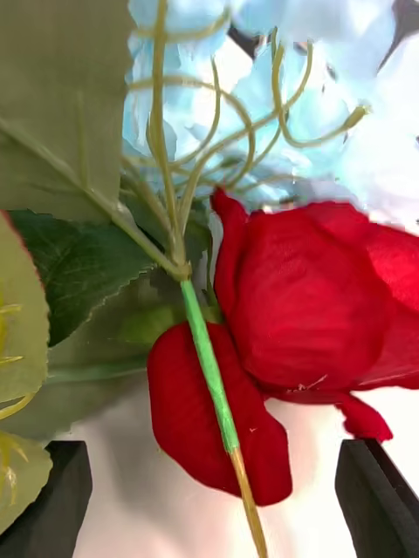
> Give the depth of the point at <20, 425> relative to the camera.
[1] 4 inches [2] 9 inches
1
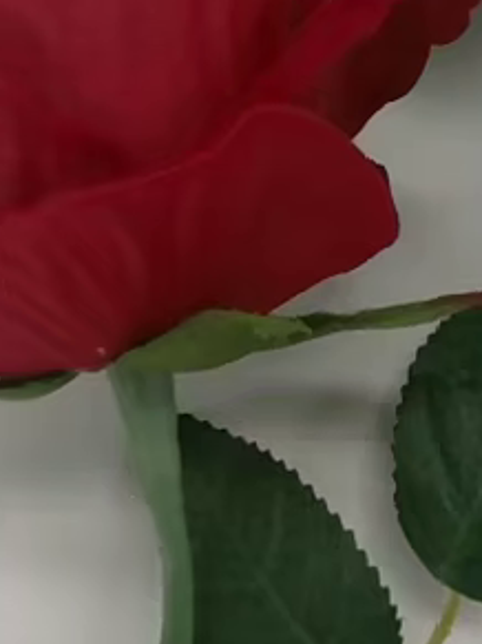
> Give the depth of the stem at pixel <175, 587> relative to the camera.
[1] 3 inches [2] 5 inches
2
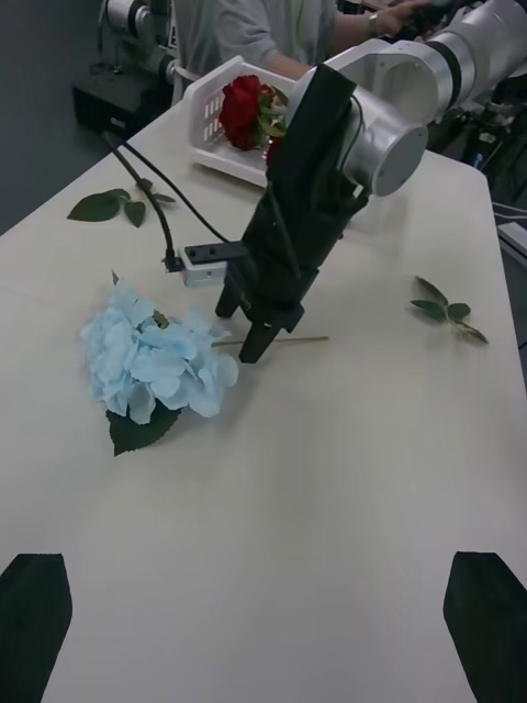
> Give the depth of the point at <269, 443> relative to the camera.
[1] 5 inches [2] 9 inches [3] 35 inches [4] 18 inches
4
